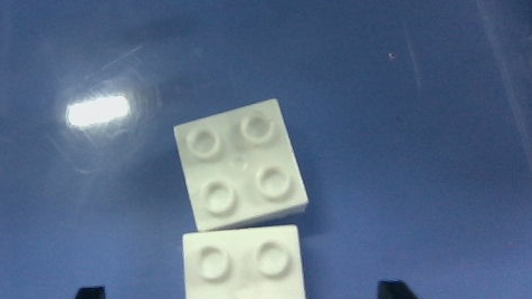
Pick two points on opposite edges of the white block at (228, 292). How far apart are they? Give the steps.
True span ≈ 3.1 cm
Edge pixels: (186, 295), (303, 288)
Span in pixels = √((303 - 186)² + (295 - 288)²) = 117 px
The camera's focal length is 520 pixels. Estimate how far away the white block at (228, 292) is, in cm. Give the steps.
Distance from the camera = focal length × true span / span in pixels = 520 × 3.1 / 117 = 13.8 cm
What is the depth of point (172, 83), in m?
0.18
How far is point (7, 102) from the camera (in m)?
0.19
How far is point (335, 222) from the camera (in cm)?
15.8
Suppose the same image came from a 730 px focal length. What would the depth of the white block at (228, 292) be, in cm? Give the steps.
Distance from the camera = focal length × true span / span in pixels = 730 × 3.1 / 117 = 19.3 cm
